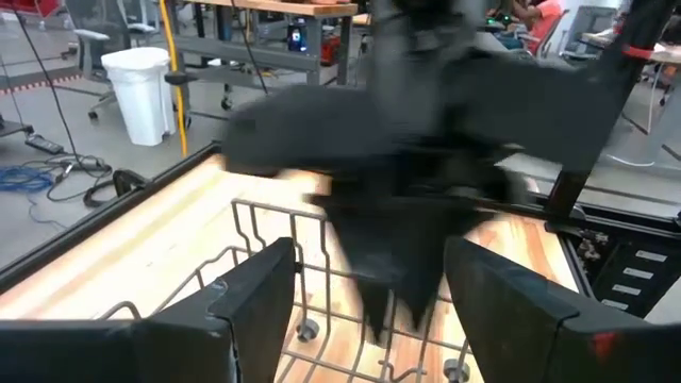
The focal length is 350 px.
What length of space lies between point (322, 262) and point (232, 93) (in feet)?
11.202

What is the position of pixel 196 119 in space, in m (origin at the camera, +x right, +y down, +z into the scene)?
(-1.320, -0.676, 3.088)

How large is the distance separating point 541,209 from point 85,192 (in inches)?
92.32

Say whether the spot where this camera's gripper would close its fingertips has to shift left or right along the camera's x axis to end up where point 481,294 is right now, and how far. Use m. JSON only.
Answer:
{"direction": "right", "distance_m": 0.024}

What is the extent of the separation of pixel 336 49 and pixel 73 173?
2.103 meters

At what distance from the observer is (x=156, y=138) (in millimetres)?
2666

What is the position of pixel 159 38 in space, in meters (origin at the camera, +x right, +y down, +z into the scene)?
(-1.676, -1.420, 3.111)

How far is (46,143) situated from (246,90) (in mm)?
1775

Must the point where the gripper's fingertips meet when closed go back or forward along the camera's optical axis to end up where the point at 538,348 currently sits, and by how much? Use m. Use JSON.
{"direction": "back", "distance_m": 0.045}

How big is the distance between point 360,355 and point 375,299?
10.06 inches

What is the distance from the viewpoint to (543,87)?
0.430 feet

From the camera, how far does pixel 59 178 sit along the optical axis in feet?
6.927

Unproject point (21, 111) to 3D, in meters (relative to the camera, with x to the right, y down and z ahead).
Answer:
(-2.665, -0.694, 2.833)

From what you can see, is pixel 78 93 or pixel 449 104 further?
pixel 78 93

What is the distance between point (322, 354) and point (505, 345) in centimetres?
34.9

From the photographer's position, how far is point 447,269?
0.105 metres

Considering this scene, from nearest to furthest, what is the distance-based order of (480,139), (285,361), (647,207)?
1. (480,139)
2. (285,361)
3. (647,207)

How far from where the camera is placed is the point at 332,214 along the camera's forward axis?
0.562 ft

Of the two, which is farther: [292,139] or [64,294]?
[64,294]

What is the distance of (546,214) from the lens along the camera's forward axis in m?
0.651

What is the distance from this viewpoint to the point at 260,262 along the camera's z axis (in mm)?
85

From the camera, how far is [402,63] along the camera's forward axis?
0.512ft

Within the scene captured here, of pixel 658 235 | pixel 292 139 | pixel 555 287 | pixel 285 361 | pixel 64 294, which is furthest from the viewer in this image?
pixel 658 235

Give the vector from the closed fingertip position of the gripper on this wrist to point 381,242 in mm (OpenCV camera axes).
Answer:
(8, 3, 52)

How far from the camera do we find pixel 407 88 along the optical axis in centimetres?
15.3

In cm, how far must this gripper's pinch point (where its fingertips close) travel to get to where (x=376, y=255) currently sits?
5.5
